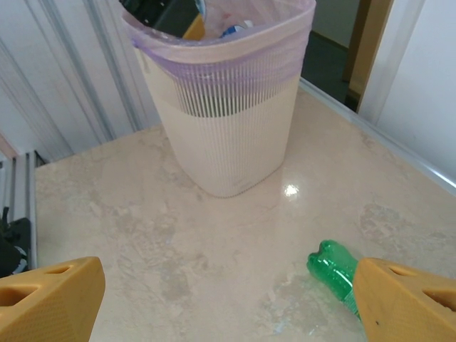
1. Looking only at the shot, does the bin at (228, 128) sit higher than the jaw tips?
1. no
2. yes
2. yes
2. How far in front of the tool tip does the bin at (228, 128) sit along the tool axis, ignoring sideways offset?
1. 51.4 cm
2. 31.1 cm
2. 31.1 cm
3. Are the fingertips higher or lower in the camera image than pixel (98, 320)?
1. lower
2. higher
2. higher
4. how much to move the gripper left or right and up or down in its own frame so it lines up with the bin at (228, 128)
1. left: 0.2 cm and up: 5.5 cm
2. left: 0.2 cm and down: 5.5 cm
2. left: 0.2 cm and down: 5.5 cm
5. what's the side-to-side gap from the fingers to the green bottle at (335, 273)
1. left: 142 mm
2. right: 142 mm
2. right: 142 mm
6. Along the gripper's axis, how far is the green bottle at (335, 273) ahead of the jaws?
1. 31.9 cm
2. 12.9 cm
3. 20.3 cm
3. 20.3 cm
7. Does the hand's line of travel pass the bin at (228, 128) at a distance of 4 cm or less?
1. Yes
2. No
2. No
